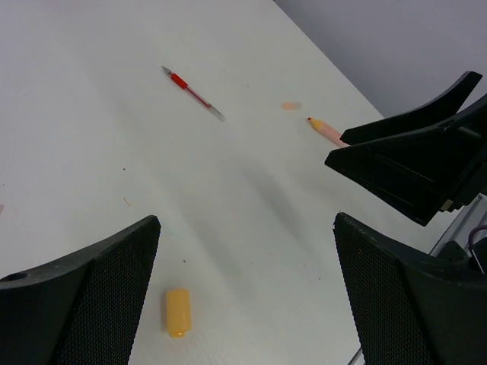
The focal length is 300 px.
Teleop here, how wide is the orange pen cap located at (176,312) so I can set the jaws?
About 0.024m.
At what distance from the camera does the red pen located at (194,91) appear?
About 0.480m.
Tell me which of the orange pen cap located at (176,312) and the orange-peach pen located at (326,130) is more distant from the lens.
The orange-peach pen.
